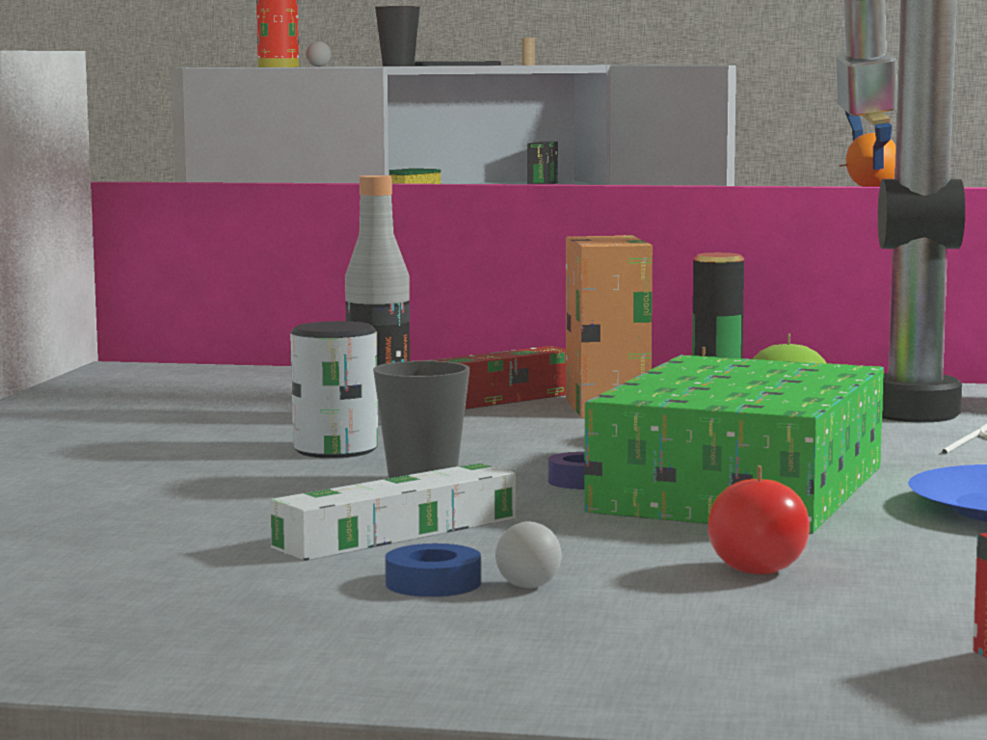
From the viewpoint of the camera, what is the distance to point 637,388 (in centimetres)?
146.0

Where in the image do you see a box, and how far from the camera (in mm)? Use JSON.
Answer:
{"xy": [391, 511], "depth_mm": 1330}

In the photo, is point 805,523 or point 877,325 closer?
point 805,523

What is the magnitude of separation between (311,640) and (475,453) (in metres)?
0.537

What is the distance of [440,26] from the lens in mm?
4959

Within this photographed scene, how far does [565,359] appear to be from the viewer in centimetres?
190.4

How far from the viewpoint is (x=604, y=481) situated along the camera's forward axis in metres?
1.411

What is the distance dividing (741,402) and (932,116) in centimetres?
46.7

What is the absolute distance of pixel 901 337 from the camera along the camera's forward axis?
1770mm

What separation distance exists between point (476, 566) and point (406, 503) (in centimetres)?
13.3

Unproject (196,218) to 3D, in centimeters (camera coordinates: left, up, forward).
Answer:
(34.0, 17.3, 215.1)

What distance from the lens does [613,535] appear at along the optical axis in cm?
135.5

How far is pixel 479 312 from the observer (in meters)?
2.108

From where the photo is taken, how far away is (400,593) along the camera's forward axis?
121.0 cm

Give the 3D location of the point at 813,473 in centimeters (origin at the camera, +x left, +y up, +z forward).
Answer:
(-22.9, -7.4, 134.8)

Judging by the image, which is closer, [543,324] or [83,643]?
[83,643]

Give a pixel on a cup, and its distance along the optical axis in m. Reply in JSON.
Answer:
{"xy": [421, 414], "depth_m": 1.479}

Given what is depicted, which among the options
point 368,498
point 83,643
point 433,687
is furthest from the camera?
point 368,498

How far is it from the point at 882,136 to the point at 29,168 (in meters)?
0.925
